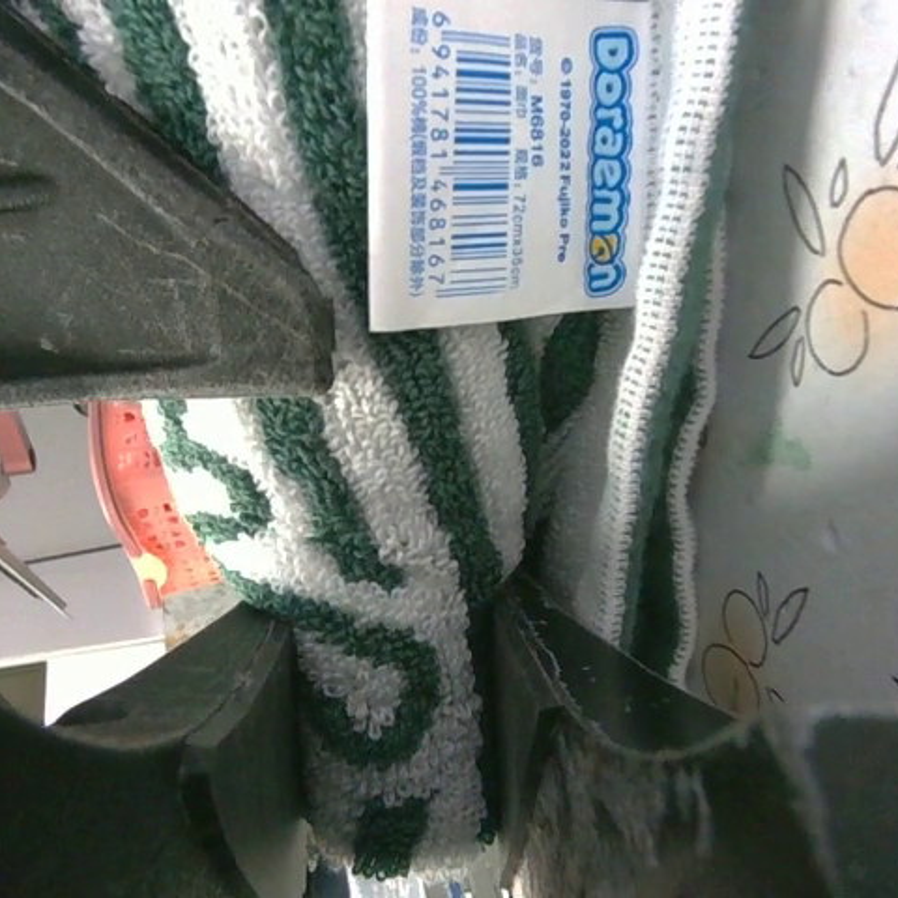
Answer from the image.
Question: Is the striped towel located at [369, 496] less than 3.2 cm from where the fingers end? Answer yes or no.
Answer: No.

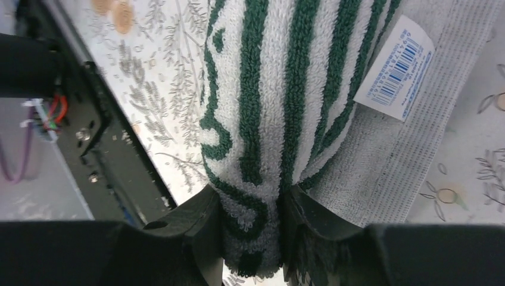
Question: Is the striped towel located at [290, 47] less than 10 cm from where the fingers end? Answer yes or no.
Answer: Yes.

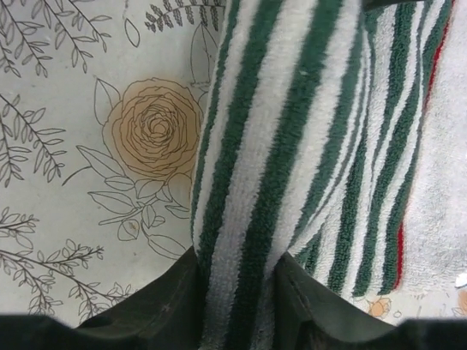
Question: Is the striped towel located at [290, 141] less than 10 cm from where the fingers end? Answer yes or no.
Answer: Yes.

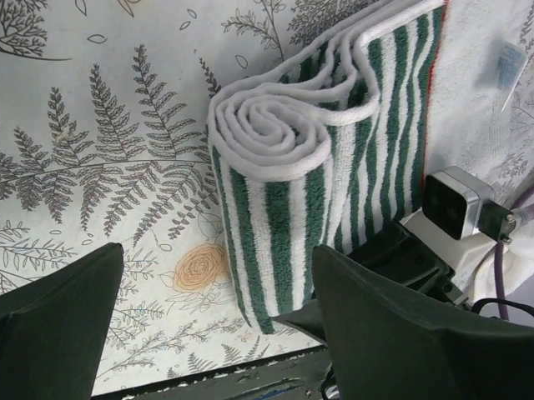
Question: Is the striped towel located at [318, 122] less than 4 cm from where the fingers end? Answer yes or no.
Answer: No.

